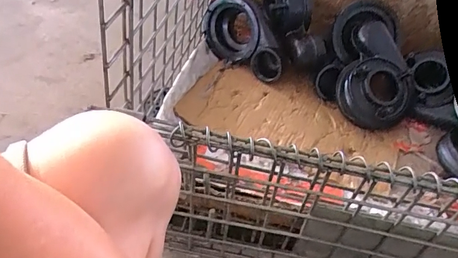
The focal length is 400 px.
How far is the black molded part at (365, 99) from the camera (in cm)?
76.3
